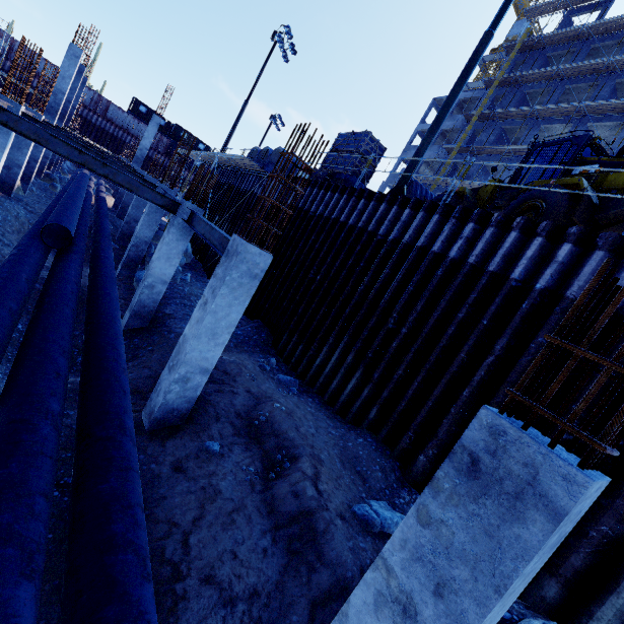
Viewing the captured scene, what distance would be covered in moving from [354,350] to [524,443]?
6956 millimetres

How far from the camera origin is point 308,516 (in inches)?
189

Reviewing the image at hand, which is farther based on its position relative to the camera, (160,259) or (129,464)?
(160,259)

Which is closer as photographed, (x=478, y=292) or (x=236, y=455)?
(x=236, y=455)

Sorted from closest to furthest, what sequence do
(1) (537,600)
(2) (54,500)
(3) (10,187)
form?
(2) (54,500), (1) (537,600), (3) (10,187)

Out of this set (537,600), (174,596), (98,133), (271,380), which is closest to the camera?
(174,596)

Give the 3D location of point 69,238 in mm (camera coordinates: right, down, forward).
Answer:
(-7064, -2118, 9365)

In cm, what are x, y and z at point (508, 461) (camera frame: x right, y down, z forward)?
(114, 86, 189)

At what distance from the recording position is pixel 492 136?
118 feet

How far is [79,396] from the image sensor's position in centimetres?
474

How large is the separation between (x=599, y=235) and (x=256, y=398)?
24.6 ft

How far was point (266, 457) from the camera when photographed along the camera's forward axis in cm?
606

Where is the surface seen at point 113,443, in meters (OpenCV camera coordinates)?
(-2.40, 1.59, 3.86)

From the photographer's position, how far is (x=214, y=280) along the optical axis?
586 cm

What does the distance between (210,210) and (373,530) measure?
2095cm

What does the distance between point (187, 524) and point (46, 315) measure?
431 cm

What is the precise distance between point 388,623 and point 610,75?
43.6m

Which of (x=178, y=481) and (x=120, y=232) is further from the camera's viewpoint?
(x=120, y=232)

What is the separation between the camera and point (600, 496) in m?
4.78

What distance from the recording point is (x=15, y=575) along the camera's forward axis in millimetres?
2349

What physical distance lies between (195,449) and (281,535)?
2137 mm

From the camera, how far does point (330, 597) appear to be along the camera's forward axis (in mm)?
3967

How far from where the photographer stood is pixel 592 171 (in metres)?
9.08
